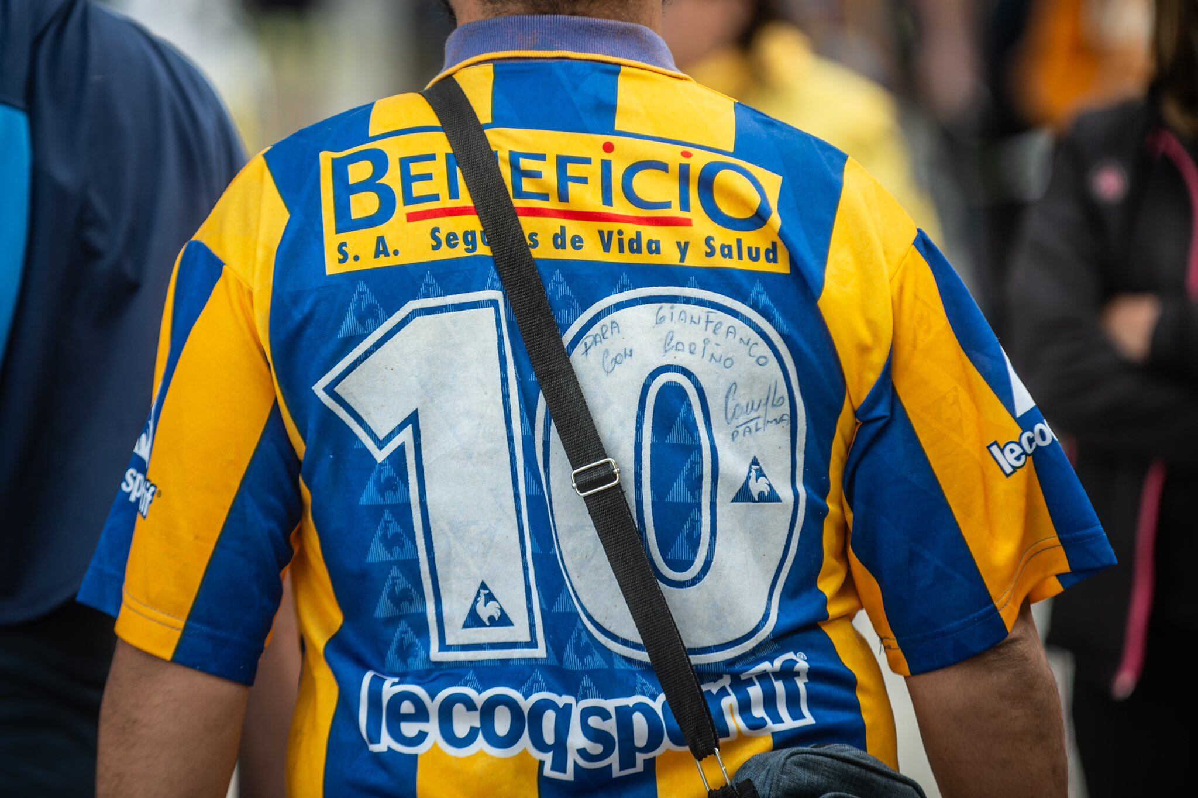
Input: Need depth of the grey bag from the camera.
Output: 1.28 metres
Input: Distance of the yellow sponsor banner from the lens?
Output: 1.33 metres
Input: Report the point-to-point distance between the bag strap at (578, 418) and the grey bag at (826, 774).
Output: 0.31 metres
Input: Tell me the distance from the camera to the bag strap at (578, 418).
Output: 1.31 metres
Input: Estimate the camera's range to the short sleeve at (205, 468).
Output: 1.33 metres
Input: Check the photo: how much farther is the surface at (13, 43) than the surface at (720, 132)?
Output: 0.21 metres
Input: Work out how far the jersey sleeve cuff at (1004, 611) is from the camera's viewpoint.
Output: 1.37 metres
